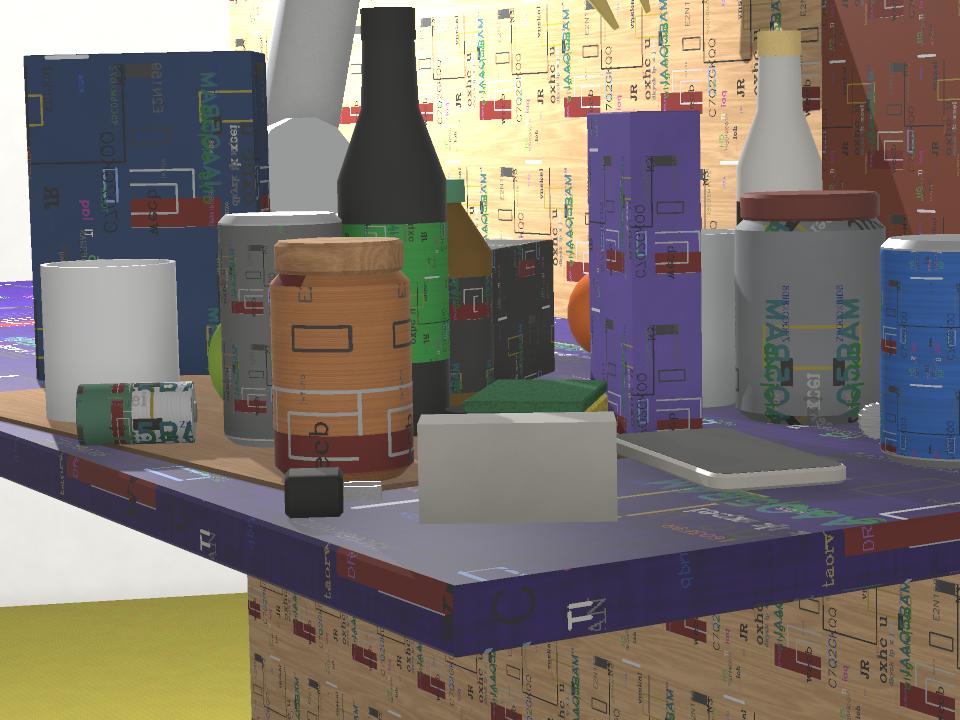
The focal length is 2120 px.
Input: How much farther than point (191, 549) is the box at (145, 168) from the camera?
A. 15.9 cm B. 46.6 cm C. 9.3 cm D. 27.2 cm
Output: B. 46.6 cm
Input: Not the pixel distance, the real one: how far is point (316, 389) from the block at (517, 467)?
A. 13.0 cm B. 25.8 cm C. 6.5 cm
Output: A. 13.0 cm
Input: Give the depth of point (439, 401) relative to the camera.
A. 196.2 cm B. 332.8 cm C. 115.6 cm D. 68.2 cm
Output: C. 115.6 cm
